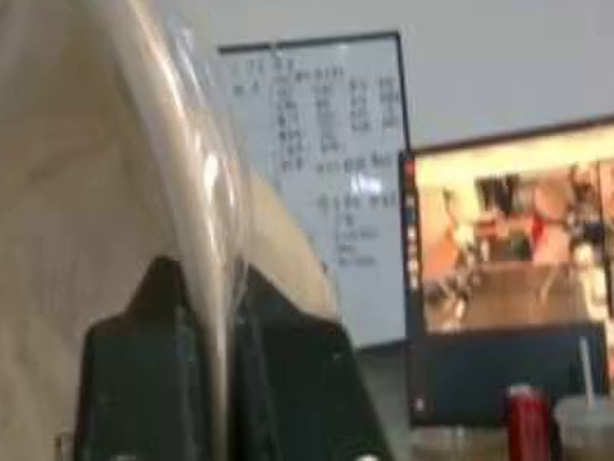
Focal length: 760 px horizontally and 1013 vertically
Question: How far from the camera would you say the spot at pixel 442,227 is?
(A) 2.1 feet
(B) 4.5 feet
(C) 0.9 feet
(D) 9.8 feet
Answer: (B) 4.5 feet

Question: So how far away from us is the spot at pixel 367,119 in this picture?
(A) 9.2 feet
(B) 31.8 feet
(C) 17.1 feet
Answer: (A) 9.2 feet

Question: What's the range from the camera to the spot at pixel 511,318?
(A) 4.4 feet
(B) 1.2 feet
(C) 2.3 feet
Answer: (A) 4.4 feet

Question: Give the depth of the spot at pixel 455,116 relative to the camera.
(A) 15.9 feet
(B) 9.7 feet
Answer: (B) 9.7 feet

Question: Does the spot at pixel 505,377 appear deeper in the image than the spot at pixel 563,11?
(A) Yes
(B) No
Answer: (B) No

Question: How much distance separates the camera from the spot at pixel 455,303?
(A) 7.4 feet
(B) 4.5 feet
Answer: (B) 4.5 feet

